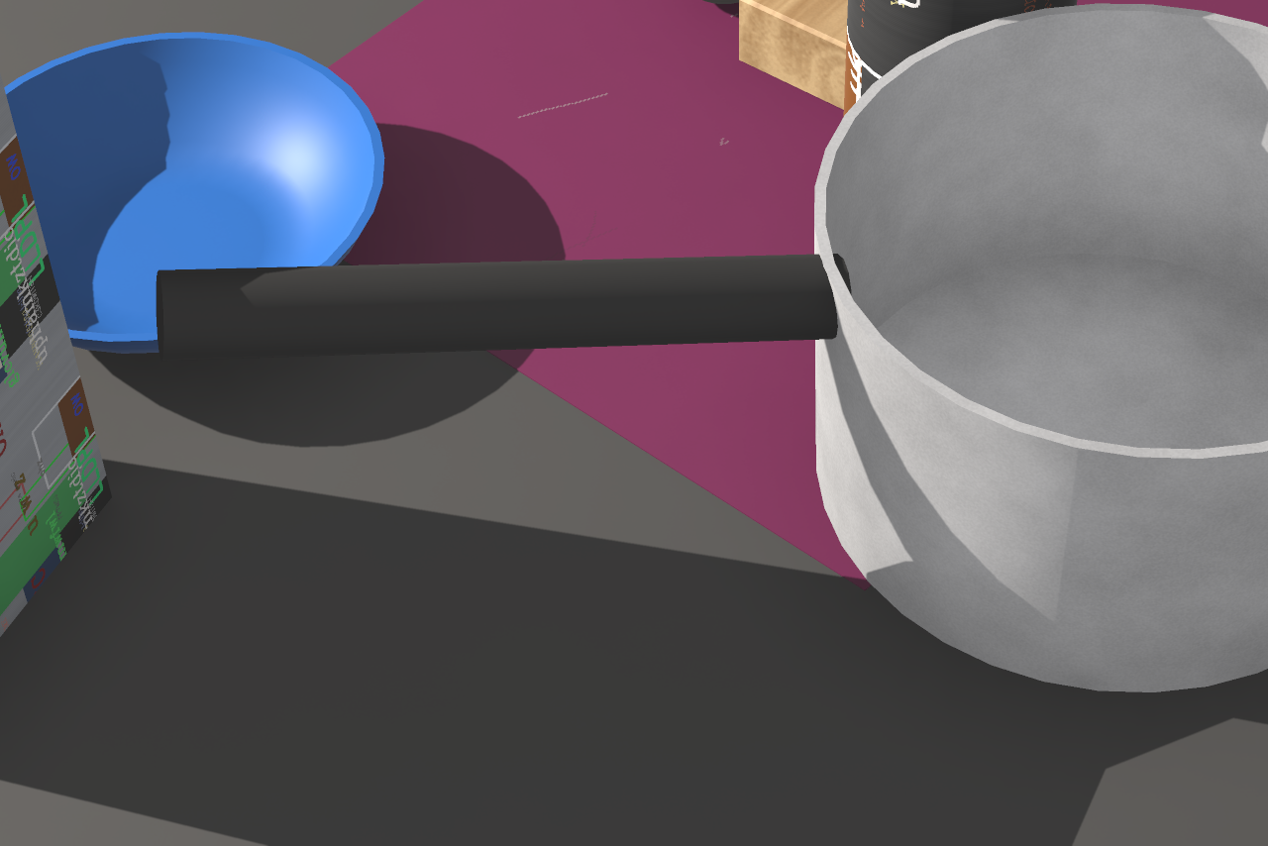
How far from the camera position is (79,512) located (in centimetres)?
74.5

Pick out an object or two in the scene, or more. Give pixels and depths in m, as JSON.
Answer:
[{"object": "pot", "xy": [1008, 281], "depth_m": 0.802}]

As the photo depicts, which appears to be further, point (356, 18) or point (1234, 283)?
point (356, 18)

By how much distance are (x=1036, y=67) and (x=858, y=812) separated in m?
0.22

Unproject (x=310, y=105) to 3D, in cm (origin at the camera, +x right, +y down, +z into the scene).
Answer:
(-10.1, -9.9, 83.7)

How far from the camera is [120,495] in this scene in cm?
76.1

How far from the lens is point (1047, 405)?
0.77 meters

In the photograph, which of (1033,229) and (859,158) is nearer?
(859,158)

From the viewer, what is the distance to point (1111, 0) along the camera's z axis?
89.7 centimetres

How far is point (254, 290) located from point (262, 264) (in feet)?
0.58

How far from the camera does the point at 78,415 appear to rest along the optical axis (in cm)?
72.9

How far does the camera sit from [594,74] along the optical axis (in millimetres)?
879

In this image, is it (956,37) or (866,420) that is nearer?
(866,420)

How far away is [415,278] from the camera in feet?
2.14

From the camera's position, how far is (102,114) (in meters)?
0.85

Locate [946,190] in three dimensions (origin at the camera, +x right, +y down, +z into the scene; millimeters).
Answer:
(90, -67, 776)

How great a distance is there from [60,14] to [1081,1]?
344mm

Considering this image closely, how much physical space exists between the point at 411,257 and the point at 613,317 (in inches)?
6.83
